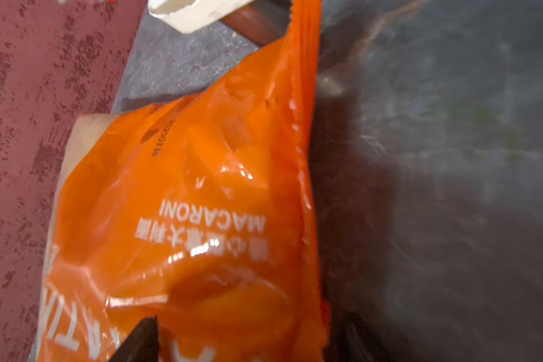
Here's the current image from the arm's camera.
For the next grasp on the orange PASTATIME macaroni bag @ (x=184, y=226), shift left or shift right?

left

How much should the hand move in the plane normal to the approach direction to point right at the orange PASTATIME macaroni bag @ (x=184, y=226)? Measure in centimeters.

1.9 cm left, 2.0 cm up

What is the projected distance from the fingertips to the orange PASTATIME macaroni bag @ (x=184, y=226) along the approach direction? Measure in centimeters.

2.3 cm

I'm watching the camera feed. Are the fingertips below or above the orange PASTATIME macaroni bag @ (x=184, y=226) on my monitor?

below

